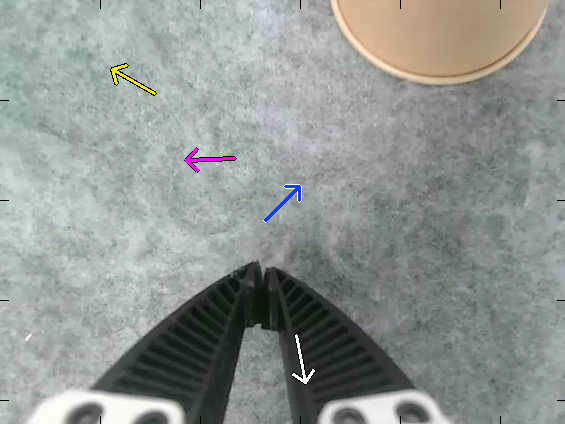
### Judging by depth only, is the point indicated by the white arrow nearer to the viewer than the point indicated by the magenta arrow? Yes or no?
Yes.

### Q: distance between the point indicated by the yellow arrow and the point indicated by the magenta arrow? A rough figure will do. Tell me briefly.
My estimate is 4cm.

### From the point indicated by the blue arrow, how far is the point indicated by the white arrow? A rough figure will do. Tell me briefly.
Looks like 7cm.

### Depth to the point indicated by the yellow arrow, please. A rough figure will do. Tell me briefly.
About 14cm.

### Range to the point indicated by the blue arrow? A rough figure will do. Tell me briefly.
14cm or so.

